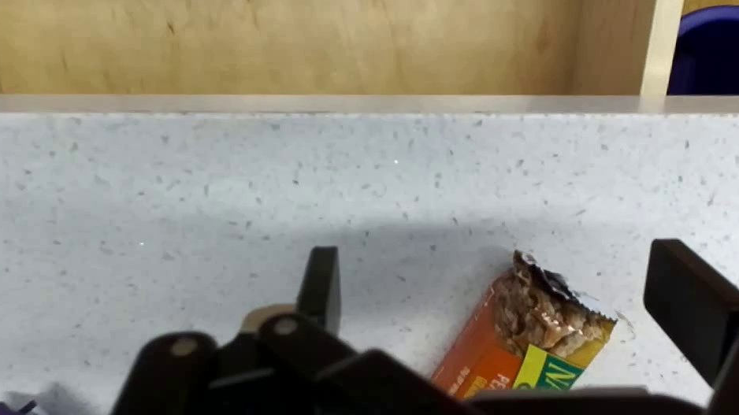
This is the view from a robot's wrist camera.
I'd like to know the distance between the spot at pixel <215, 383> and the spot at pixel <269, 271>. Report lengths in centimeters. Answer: 11.7 cm
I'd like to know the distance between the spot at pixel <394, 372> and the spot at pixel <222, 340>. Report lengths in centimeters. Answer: 15.5 cm
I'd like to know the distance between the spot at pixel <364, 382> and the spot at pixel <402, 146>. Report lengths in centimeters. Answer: 12.4 cm
